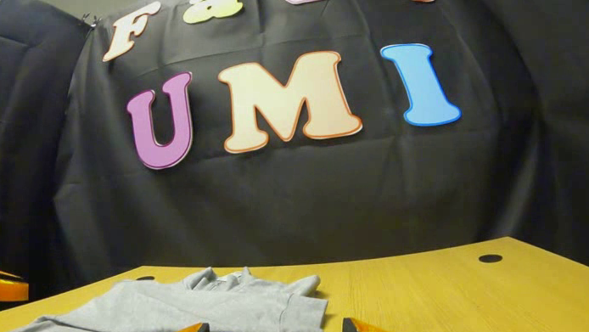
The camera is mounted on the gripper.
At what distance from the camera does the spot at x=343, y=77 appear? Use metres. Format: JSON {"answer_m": 0.718}
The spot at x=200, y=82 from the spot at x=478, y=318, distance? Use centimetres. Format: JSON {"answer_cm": 93.3}
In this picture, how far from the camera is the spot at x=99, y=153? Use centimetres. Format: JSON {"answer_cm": 84.1}
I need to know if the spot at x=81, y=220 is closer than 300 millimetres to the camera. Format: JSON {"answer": false}
